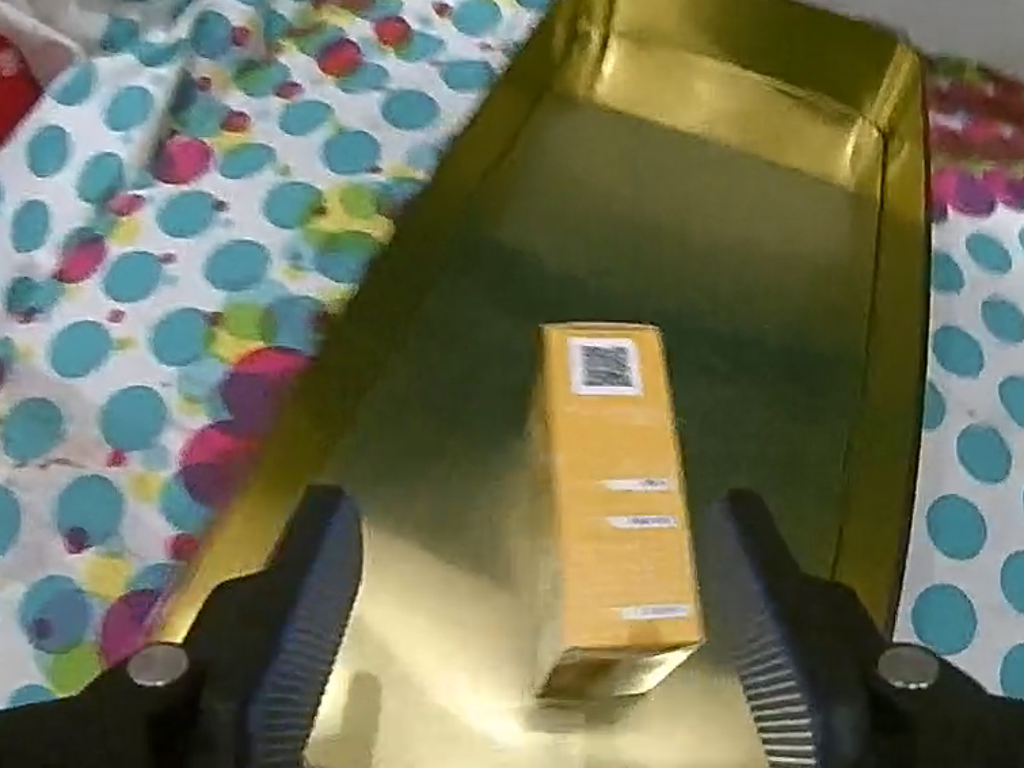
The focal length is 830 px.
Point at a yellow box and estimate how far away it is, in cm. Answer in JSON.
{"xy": [616, 589], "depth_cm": 16.9}
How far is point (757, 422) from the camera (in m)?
0.259
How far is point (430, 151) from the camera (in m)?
0.327
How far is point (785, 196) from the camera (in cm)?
32.7
